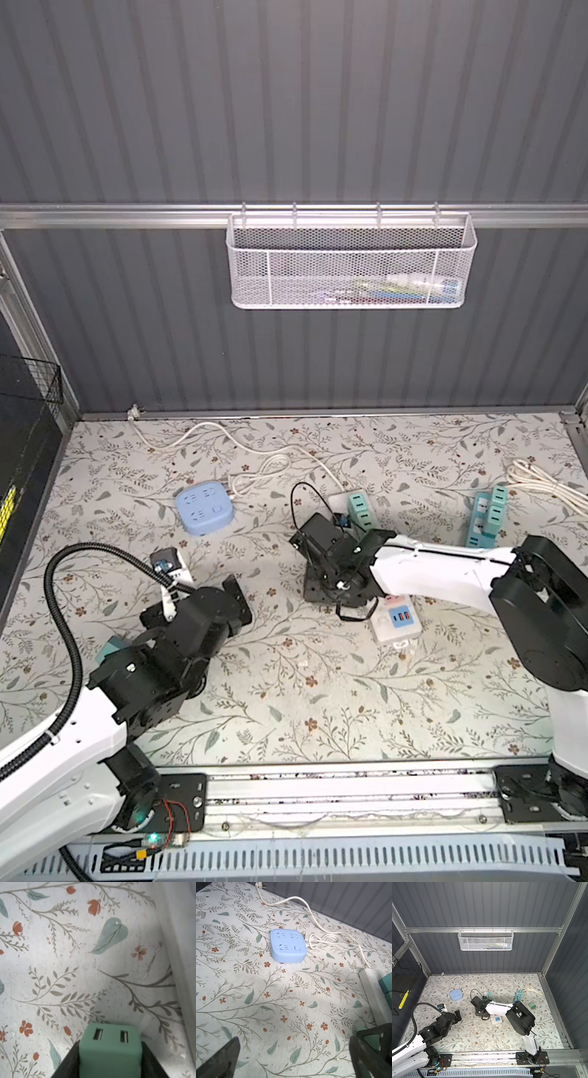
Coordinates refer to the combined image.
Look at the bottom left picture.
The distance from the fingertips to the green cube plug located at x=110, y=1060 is 0.8 in.
